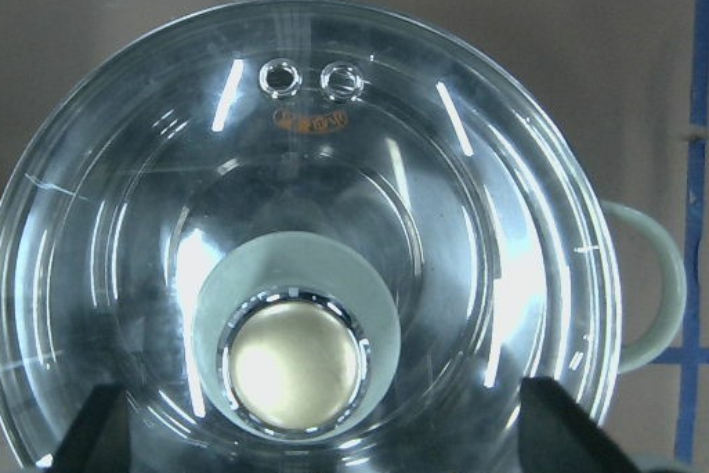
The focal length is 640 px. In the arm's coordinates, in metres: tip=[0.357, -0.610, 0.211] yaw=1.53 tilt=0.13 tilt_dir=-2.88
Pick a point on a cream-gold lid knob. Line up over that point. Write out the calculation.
Cream-gold lid knob: at (295, 367)
Where the gripper would land: (317, 370)
Gap right in the image ≈ -0.006 m
Gap up in the image ≈ 0.002 m
Image right, in the arm's axes = (cos(yaw), sin(yaw)) = (cos(1.53), sin(1.53)) = (0.041, 0.999)
Image up, in the arm's axes = (-sin(yaw), cos(yaw)) = (-0.999, 0.041)
Move = gap right × image right + gap up × image up = -0.006 × (0.041, 0.999) + 0.002 × (-0.999, 0.041) = (-0.002, -0.006) m
New position = tip + move = (0.357, -0.610) + (-0.002, -0.006) = (0.355, -0.616) m
Distance to move = √((-0.002)² + (-0.006)²) = 0.006 m
Lined up already (within 0.02 m)? 0.006 < 0.02, so yes
